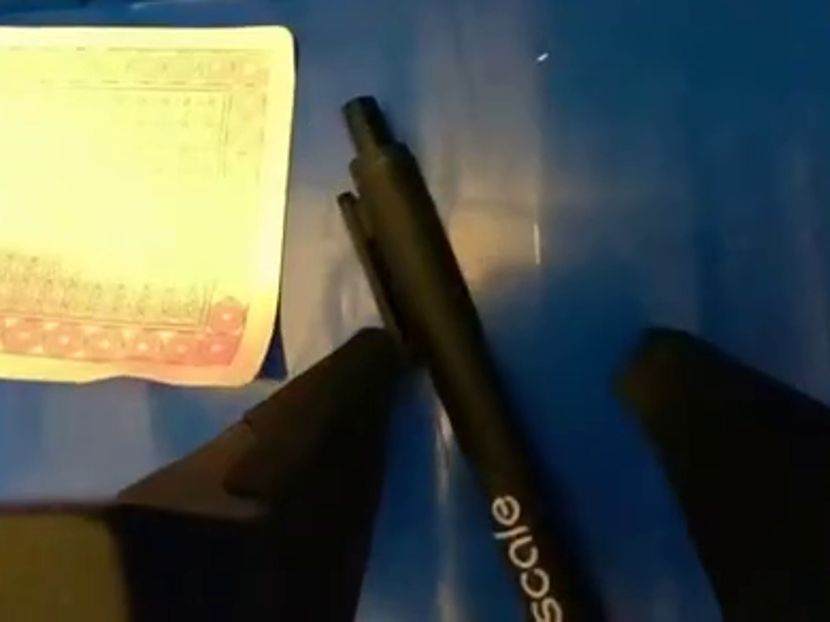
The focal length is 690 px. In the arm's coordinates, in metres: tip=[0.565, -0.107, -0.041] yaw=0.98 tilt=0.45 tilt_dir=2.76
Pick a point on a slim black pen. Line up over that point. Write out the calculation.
Slim black pen: at (445, 335)
Where the gripper would land: (528, 356)
Offset right in the image ≈ -0.013 m
Offset up in the image ≈ 0.003 m
Image right, in the arm's axes = (cos(yaw), sin(yaw)) = (cos(0.98), sin(0.98)) = (0.557, 0.830)
Image up, in the arm's axes = (-sin(yaw), cos(yaw)) = (-0.830, 0.557)
Move = offset right × image right + offset up × image up = -0.013 × (0.557, 0.830) + 0.003 × (-0.830, 0.557) = (-0.010, -0.009) m
Goal = tip + move = (0.565, -0.107) + (-0.010, -0.009) = (0.555, -0.116) m
Distance to move = √((-0.010)² + (-0.009)²) = 0.013 m
Lined up already (within 0.02 m)? 0.013 < 0.02, so yes
